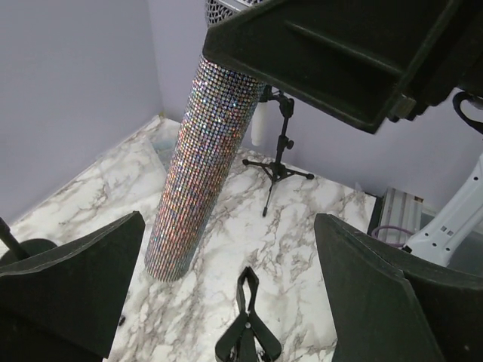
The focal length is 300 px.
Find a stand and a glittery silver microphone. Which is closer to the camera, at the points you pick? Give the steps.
Stand: at (277, 173), depth ≈ 74.4 cm
Glittery silver microphone: at (223, 98), depth ≈ 15.5 cm
Comparison: 15.5 < 74.4
Answer: glittery silver microphone
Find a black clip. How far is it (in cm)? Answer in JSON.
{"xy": [235, 346], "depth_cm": 23.3}
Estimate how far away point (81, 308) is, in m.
0.092
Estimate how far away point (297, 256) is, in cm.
64.2
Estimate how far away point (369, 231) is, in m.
0.702
